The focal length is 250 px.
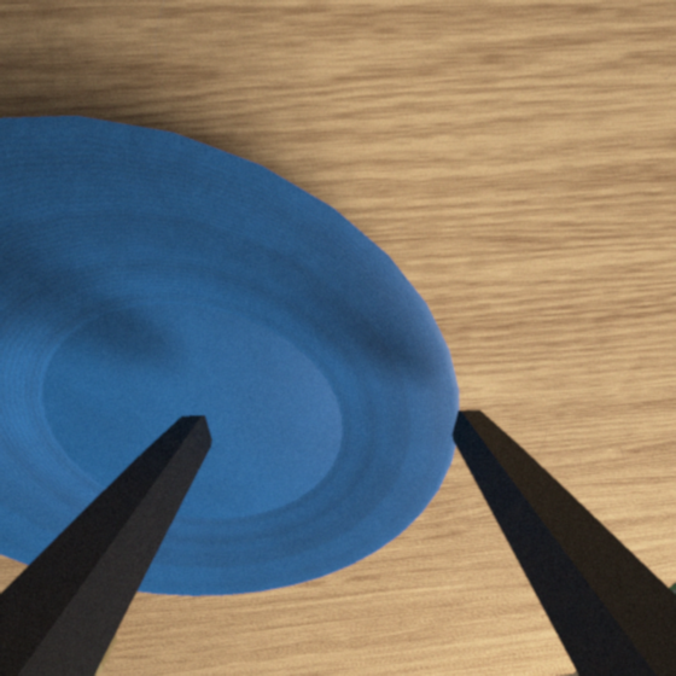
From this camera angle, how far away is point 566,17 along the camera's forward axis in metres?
0.074

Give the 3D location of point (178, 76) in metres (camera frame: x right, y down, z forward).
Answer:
(-0.048, -0.078, 0.074)

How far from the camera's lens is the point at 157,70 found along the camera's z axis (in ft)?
0.241

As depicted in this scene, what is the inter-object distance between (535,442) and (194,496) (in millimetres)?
212

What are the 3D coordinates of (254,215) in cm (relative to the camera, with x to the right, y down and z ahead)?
(-2.5, -3.7, 7.5)

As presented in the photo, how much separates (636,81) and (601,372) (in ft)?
0.405

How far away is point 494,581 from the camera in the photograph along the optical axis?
235 mm

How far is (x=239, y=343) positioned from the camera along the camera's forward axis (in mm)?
109

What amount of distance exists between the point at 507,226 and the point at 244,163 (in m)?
0.098

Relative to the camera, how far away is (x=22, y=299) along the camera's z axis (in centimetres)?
9.0

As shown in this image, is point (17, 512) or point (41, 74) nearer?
point (41, 74)

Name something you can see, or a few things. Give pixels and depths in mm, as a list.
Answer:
- plate [217, 330]: 105 mm

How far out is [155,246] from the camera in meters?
0.083

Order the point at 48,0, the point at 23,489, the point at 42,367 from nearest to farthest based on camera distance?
the point at 48,0 < the point at 42,367 < the point at 23,489

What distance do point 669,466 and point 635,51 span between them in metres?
0.247

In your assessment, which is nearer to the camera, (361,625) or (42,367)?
(42,367)

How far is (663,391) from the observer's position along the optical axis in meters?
0.143

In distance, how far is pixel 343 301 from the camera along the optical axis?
0.301 feet
